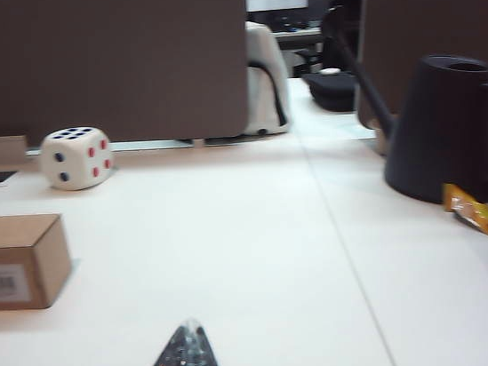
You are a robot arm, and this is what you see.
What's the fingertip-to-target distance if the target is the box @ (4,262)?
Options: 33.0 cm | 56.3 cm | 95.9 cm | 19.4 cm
33.0 cm
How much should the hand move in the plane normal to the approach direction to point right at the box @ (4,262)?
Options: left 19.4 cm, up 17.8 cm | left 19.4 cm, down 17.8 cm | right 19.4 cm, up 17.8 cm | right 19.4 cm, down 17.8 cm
left 19.4 cm, down 17.8 cm
